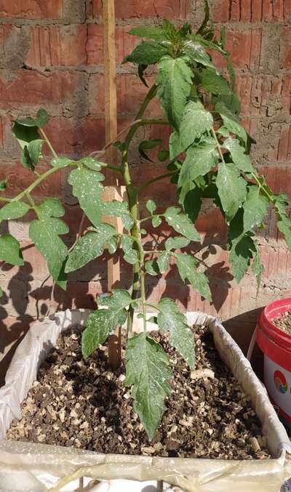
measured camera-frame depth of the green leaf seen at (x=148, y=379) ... 803 mm.
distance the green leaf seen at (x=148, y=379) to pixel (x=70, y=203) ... 484 mm.
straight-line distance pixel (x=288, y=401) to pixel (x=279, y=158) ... 444 mm.
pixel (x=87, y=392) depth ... 1003 mm.
